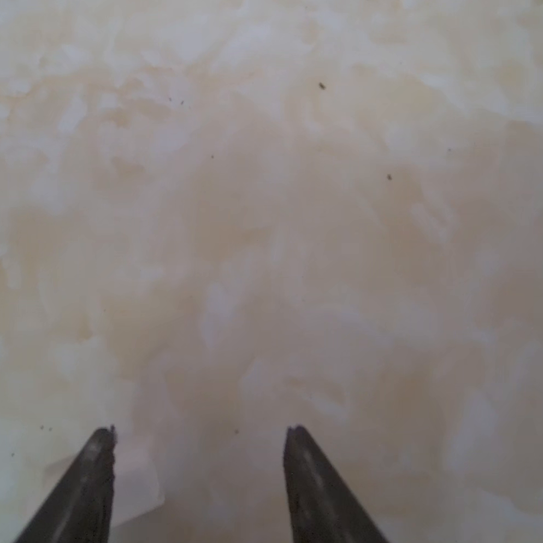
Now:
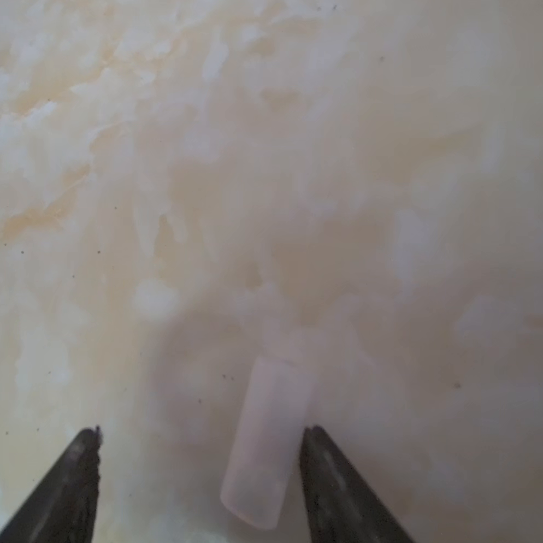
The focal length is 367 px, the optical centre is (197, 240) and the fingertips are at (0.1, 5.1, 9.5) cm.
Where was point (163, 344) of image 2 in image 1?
out of view
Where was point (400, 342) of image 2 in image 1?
[200, 394]
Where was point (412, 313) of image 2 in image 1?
[211, 371]
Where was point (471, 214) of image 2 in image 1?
[259, 296]
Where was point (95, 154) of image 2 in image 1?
out of view
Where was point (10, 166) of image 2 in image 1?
out of view
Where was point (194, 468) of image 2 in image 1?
out of view
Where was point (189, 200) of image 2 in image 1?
[28, 246]
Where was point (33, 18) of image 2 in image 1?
out of view
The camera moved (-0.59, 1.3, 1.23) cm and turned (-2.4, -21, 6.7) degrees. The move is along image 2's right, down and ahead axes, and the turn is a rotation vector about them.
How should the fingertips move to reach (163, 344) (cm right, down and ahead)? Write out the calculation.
Match in image 1: out of view, so can't triangulate
Estimated depth ≈ 11.9 cm
Right of the camera ≈ -1.1 cm
Down from the camera ≈ 3.2 cm
From the fingertips = (right, down, depth) - fingertips = (-1.1, 3.2, 11.9) - (0.1, 5.1, 9.5) = (-1.2, -1.9, 2.4) cm
Between the fingers? no
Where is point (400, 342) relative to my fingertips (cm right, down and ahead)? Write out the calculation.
Match in image 1: (200, 394)
Lens distortion: small
Without the rotation = (200, 394) rotated by (2.4, 21, -6.7) degrees = (359, 378)
Disparity in x = 359 - 400 = -41 px
Pixels from centre = 359 - 197 = 162 px
Depth = (focal length · move right - pixels from centre · move ahead) / disparity = (367 · (-0.59) - 162 · 1.23) / (-41) = (-216.53 - 199.26) / (-41) = -415.79 / (-41) = 10.1 cm
Right of the camera ≈ 5.6 cm
Down from the camera ≈ 2.6 cm
From the fingertips = (right, down, depth) - fingertips = (5.6, 2.6, 10.1) - (0.1, 5.1, 9.5) = (5.5, -2.5, 0.6) cm
Between the fingers? no
